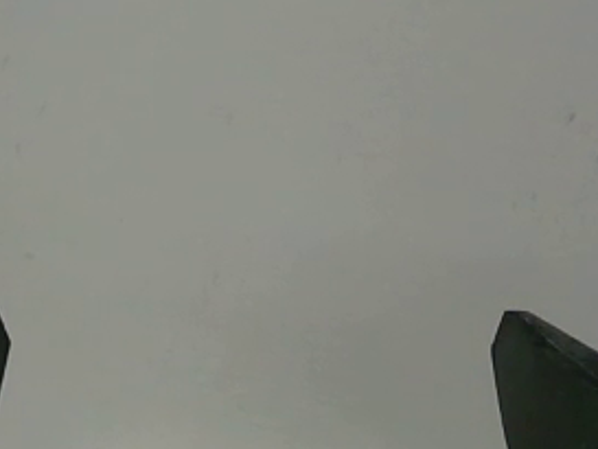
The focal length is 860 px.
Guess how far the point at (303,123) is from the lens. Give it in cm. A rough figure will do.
65cm.
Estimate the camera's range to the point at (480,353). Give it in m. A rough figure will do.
0.51m.
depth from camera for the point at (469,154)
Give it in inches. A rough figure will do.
23in.
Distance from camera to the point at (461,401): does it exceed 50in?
No.
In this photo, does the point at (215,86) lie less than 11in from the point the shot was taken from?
No.
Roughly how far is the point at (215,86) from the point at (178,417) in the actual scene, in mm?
278mm.
